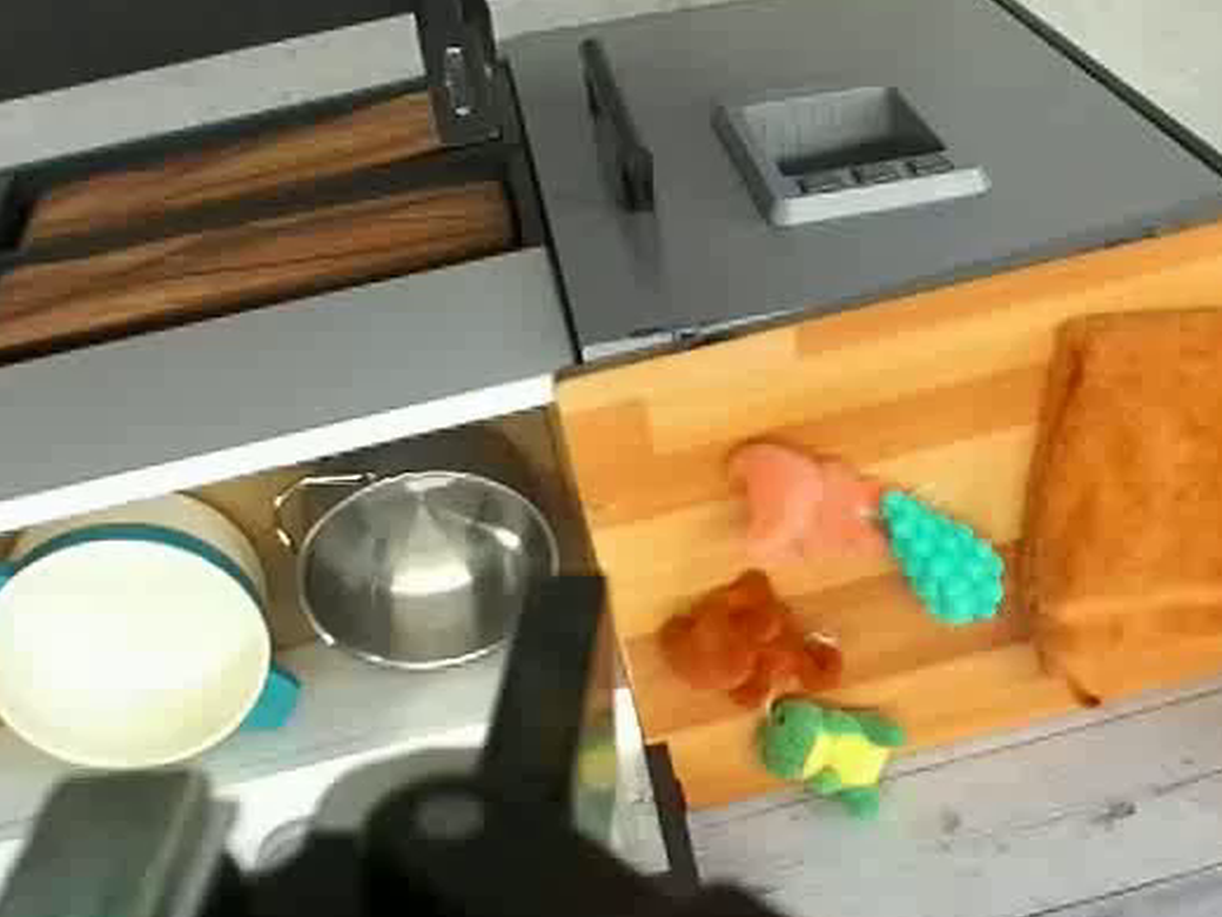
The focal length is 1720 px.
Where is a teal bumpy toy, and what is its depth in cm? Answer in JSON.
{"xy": [945, 558], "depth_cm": 76.2}
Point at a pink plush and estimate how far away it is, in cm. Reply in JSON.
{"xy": [809, 499], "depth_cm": 74.3}
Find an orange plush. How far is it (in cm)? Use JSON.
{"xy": [736, 640], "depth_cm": 77.7}
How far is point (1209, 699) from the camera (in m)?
0.851
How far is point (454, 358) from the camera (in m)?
0.782
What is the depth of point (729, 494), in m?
0.769
